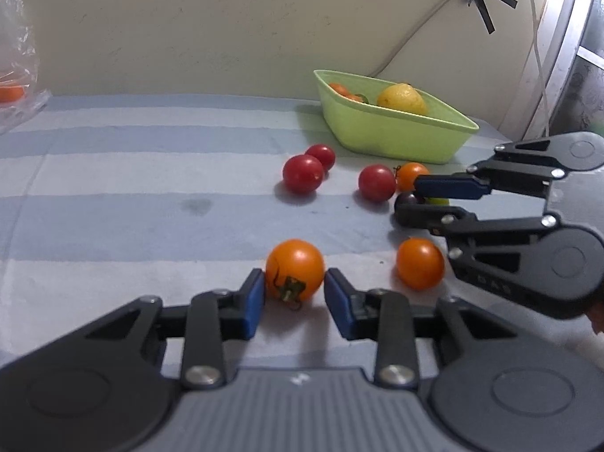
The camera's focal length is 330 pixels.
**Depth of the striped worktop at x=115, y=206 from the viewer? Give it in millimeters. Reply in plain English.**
I'd estimate 201 millimeters.

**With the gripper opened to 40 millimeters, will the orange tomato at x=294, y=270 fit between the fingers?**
yes

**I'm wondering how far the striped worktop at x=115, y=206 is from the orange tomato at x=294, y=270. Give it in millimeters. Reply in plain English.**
approx 137 millimeters

